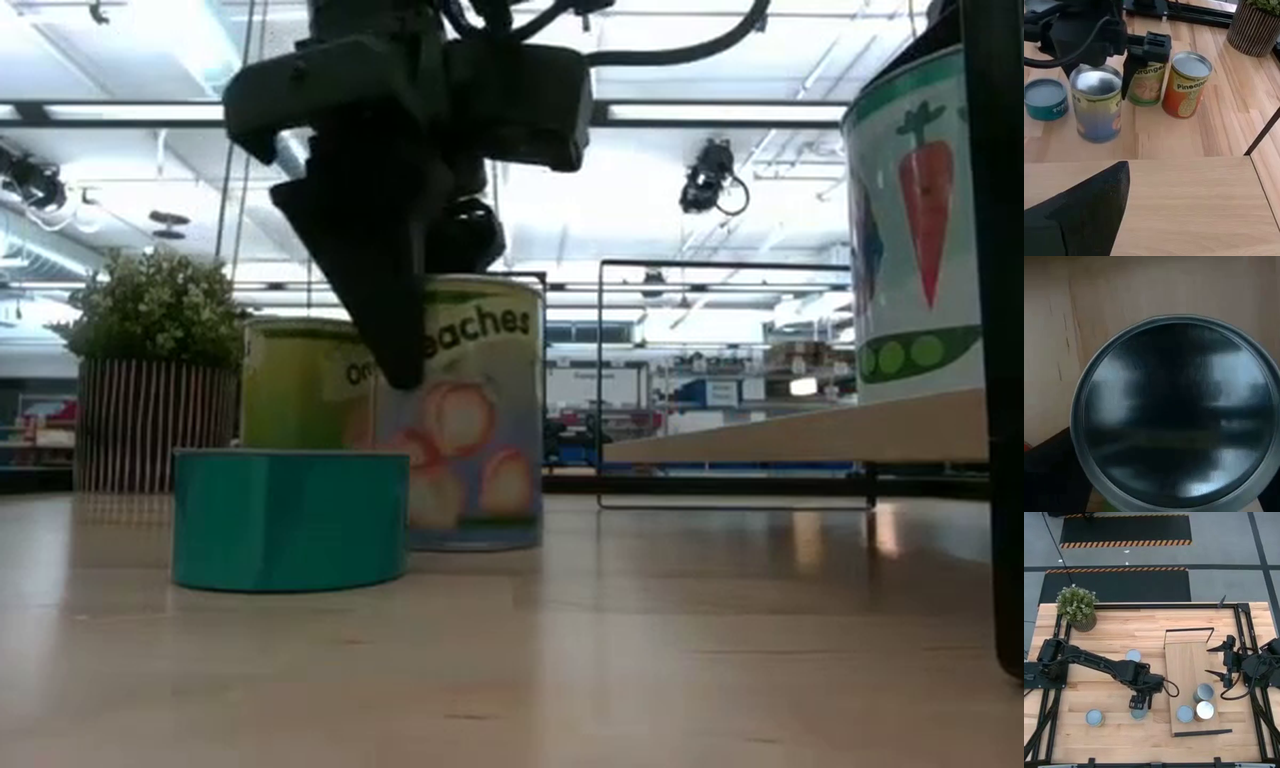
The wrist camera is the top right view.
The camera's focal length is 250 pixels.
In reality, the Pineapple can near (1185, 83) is 6 centimeters wide.
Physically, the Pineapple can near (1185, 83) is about 12 centimeters in length.
